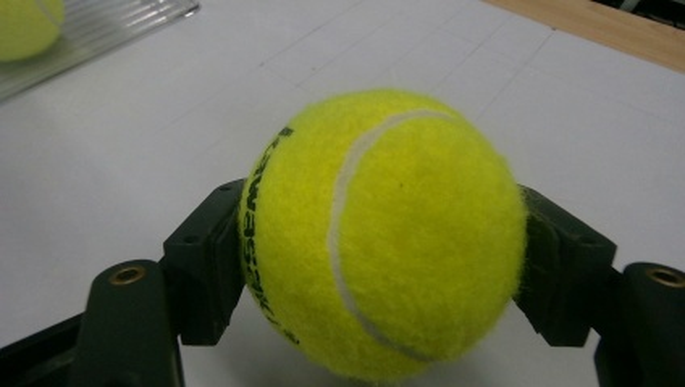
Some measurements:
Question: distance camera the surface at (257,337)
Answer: 12cm.

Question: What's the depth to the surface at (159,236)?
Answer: 14cm.

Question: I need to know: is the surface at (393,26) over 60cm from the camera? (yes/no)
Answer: No.

